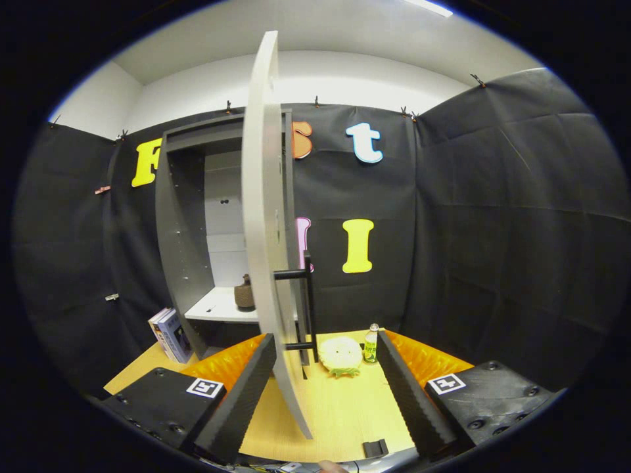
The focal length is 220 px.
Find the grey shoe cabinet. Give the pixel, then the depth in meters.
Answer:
(183, 216), 0.627 meters

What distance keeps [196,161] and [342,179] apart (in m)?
0.685

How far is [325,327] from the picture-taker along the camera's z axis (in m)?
1.142

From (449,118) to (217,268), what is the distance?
4.372ft

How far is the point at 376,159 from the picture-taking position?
1041 mm

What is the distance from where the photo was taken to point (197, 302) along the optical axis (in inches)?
25.51

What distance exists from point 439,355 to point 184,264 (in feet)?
2.369

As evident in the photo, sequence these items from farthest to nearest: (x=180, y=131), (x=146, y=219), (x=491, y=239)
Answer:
(x=146, y=219), (x=491, y=239), (x=180, y=131)

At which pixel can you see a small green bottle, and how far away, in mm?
(370, 343), 653 mm

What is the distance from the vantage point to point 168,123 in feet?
2.778

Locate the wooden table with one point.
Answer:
(348, 414)

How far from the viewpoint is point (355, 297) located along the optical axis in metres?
1.145

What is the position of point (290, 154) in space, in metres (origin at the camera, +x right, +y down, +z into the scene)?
(-0.062, -0.228, 0.488)

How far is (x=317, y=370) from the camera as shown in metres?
0.667

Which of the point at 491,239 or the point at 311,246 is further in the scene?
the point at 311,246

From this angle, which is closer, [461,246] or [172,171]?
[172,171]

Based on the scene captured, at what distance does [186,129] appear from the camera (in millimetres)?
459

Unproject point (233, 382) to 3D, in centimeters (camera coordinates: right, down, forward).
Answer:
(-4.2, 8.1, 7.6)

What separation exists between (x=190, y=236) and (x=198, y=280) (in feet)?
0.602

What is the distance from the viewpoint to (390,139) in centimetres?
104.6

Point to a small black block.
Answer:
[375,449]

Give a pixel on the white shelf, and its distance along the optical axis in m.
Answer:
(216, 307), 0.613 m
